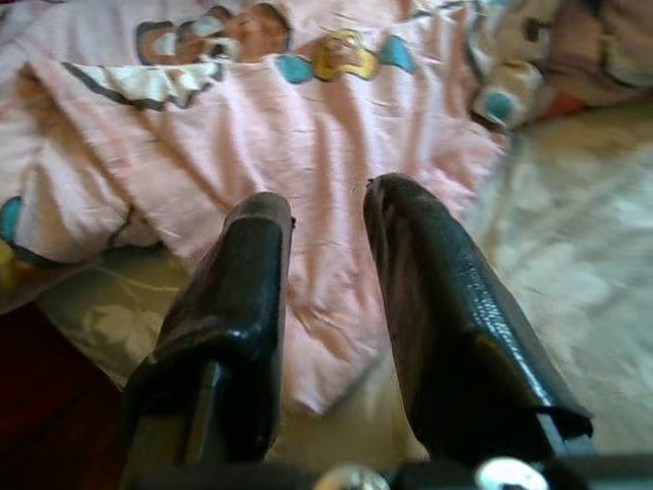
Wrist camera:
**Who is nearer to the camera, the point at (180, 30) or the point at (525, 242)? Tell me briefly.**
It looks like the point at (525, 242) is nearer.

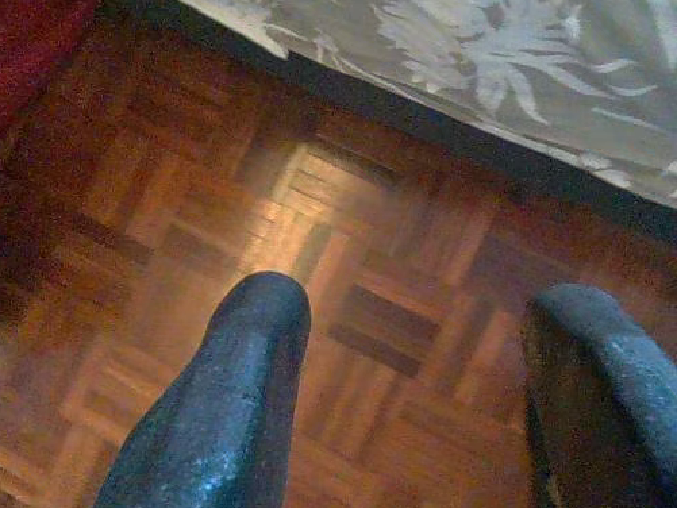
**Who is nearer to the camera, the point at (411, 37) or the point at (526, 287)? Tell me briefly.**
It looks like the point at (411, 37) is nearer.

